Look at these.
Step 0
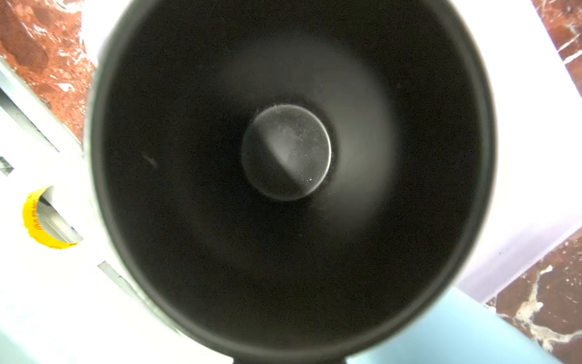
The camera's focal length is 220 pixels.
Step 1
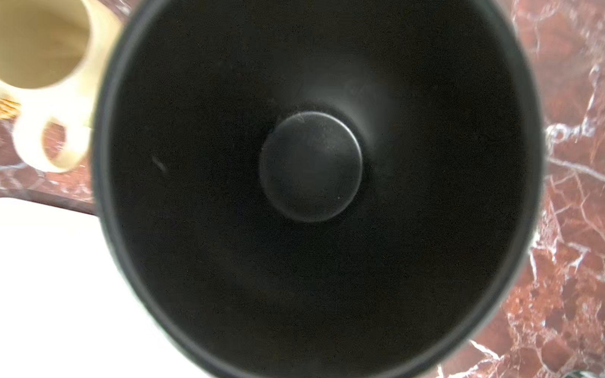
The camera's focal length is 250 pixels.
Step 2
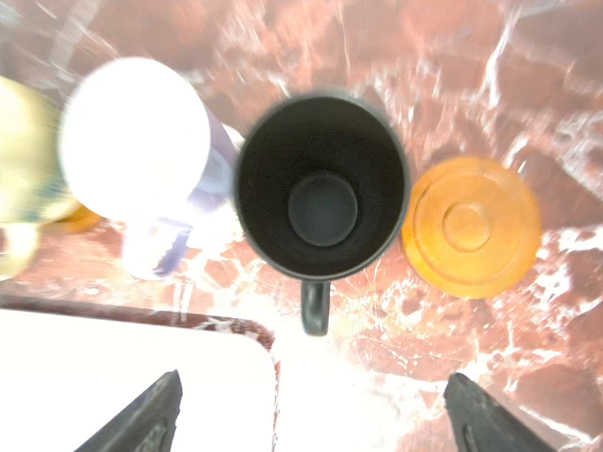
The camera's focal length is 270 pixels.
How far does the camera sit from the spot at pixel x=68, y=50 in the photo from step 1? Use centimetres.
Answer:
24.6
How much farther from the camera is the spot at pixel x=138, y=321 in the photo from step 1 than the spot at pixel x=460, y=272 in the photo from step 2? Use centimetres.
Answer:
4.6
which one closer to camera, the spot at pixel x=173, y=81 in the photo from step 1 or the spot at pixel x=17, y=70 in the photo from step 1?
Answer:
spot at pixel x=173, y=81 in the photo from step 1
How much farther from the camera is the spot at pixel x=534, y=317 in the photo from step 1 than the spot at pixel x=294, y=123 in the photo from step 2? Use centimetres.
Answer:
13.1
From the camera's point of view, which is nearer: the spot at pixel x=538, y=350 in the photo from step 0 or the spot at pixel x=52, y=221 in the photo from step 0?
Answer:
spot at pixel x=538, y=350 in the photo from step 0
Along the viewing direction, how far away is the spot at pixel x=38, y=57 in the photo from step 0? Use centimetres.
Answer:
13.1
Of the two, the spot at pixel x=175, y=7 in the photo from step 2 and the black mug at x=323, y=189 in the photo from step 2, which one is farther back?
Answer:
spot at pixel x=175, y=7 in the photo from step 2
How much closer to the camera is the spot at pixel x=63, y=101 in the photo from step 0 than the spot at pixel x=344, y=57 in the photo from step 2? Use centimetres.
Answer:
11.4
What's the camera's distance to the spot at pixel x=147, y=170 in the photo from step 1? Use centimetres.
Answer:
6.4
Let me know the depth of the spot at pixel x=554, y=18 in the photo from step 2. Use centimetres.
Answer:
23.2
